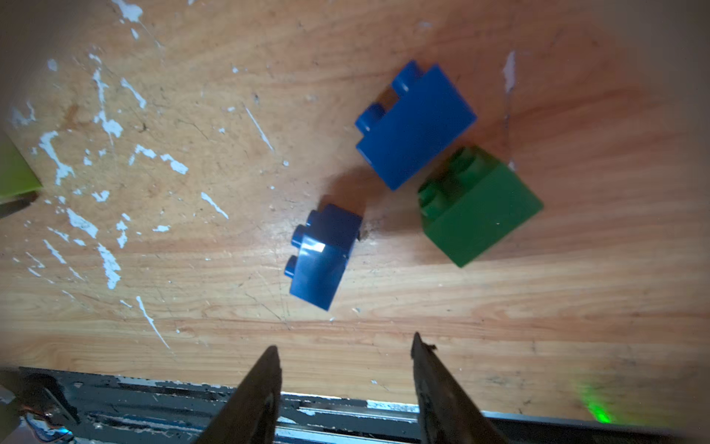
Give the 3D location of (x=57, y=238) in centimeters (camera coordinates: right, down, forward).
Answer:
(-21.0, 1.5, 18.0)

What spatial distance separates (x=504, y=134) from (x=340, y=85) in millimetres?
70

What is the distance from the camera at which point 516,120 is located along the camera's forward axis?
98 millimetres

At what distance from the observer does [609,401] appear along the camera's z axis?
13.8cm

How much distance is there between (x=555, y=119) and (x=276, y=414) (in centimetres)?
14.5

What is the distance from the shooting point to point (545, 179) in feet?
0.339

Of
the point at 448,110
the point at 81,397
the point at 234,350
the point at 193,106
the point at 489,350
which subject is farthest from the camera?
the point at 81,397

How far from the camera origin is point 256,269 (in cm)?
15.4

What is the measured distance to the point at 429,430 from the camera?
0.267 feet

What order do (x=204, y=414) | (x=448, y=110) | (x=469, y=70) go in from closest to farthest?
(x=448, y=110) < (x=469, y=70) < (x=204, y=414)

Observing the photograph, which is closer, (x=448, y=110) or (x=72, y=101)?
(x=448, y=110)

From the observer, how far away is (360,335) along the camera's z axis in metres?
0.157

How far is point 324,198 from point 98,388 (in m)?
0.334

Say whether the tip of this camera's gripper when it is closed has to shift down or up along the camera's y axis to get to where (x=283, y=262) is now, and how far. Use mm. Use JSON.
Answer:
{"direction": "up", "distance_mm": 25}

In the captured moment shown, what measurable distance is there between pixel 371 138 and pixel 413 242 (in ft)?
0.210

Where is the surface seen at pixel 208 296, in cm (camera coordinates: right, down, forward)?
(-9.6, 5.1, 17.1)

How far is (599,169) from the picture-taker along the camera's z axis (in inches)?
3.88

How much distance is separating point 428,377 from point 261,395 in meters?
0.052

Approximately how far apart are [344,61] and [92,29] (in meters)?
0.123

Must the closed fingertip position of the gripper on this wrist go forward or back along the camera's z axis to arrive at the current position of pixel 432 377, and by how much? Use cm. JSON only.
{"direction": "back", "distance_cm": 1.9}

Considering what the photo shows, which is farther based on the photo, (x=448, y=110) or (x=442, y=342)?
(x=442, y=342)

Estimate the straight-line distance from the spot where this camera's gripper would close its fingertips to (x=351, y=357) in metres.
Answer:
0.080

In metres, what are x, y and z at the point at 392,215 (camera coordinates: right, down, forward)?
(0.022, 0.000, 0.123)

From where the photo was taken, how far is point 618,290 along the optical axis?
0.115m

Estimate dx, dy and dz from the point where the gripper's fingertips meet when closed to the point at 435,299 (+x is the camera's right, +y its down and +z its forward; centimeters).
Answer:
(4.7, -0.8, 4.1)

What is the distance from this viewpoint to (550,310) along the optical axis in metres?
0.125

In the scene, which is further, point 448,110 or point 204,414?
point 204,414
